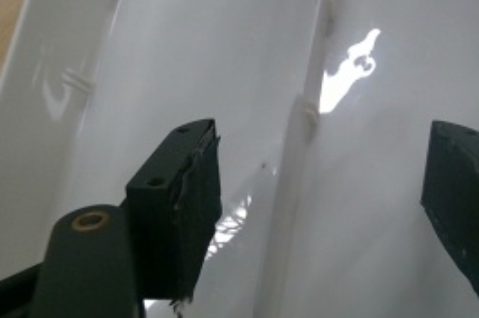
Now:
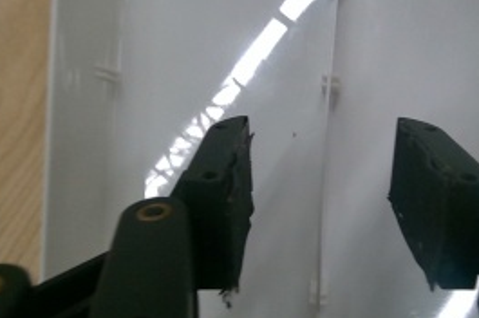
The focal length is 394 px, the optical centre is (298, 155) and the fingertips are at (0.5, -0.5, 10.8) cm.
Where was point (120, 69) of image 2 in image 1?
[95, 81]
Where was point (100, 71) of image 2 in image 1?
[73, 79]
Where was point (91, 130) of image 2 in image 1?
[48, 136]
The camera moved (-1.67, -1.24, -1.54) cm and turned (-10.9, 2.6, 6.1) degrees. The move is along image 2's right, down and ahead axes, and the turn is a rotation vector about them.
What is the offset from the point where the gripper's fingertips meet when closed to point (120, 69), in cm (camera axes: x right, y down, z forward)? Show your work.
Same point in image 1: (95, 81)
Lens distortion: small
Corrected for the turn = (95, 81) rotated by (10.9, -2.6, -6.1) degrees = (49, 22)
Shift in x = 49 - 120 = -71 px
Pixels from centre = 49 - 298 = -249 px
Depth = (focal length × move right - pixels from centre × move ahead) / shift = (394 × (-1.67) - (-249) × (-1.54)) / (-71) = (-657.98 - 383.46) / (-71) = -1041.44 / (-71) = 14.7 cm
Right of the camera = (x - centre x) × depth / focal length = (120 - 298) × 14.7 / 394 = -6.6 cm
Down from the camera = (y - centre y) × depth / focal length = (69 - 155) × 14.7 / 394 = -3.2 cm
From the fingertips = (right, down, depth) - fingertips = (-6.6, -3.2, 14.7) - (0.5, -0.5, 10.8) = (-7.1, -2.7, 3.9) cm
Would closing now pinch that exact spot? no
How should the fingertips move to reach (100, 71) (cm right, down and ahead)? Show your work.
Same point in image 1: (73, 79)
Lens distortion: small
Corrected for the turn = (73, 79) rotated by (10.9, -2.6, -6.1) degrees = (24, 22)
Shift in x = 24 - 100 = -76 px
Pixels from centre = 24 - 298 = -274 px
Depth = (focal length × move right - pixels from centre × move ahead) / shift = (394 × (-1.67) - (-274) × (-1.54)) / (-76) = (-657.98 - 421.96) / (-76) = -1079.94 / (-76) = 14.2 cm
Right of the camera = (x - centre x) × depth / focal length = (100 - 298) × 14.2 / 394 = -7.1 cm
Down from the camera = (y - centre y) × depth / focal length = (71 - 155) × 14.2 / 394 = -3.0 cm
From the fingertips = (right, down, depth) - fingertips = (-7.1, -3.0, 14.2) - (0.5, -0.5, 10.8) = (-7.6, -2.5, 3.4) cm
Would closing now pinch that exact spot? no
